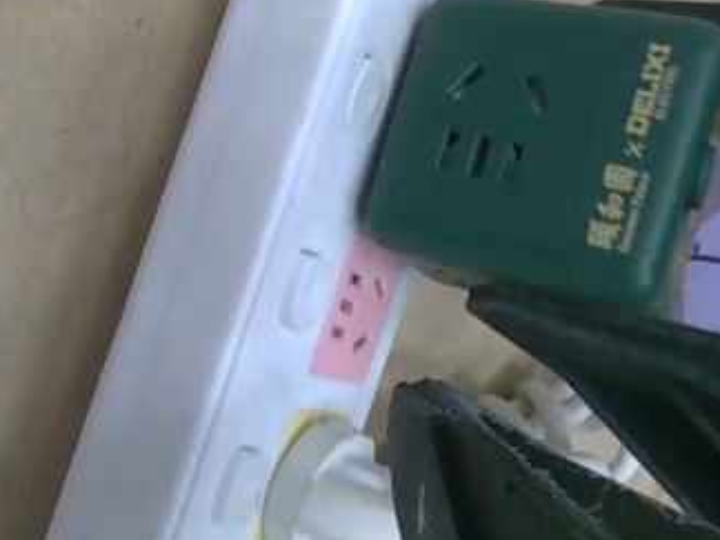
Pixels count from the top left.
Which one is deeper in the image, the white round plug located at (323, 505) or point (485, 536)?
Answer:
the white round plug located at (323, 505)
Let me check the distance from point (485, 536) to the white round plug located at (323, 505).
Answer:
about 93 mm
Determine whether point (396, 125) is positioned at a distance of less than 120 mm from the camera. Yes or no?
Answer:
no
